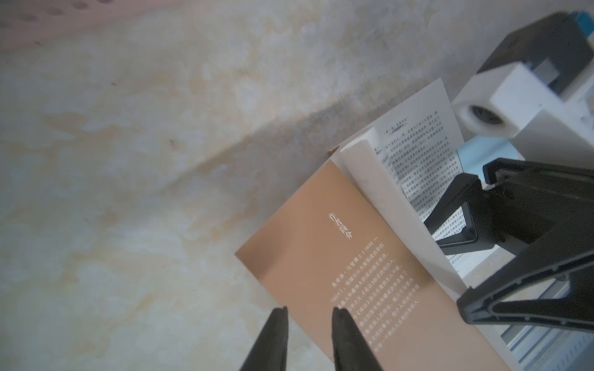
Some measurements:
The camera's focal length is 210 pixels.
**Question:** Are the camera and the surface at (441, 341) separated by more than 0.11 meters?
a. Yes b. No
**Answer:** a

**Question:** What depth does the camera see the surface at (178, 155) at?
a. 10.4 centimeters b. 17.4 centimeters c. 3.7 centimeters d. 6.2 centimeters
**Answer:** b

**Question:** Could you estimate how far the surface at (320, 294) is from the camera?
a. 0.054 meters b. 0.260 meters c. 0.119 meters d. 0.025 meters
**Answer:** c

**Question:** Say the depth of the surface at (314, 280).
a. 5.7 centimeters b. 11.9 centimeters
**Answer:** b

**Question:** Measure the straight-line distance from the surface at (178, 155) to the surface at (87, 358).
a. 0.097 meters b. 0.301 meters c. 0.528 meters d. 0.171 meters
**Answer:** d

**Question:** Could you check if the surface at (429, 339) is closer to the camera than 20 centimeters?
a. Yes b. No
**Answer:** a

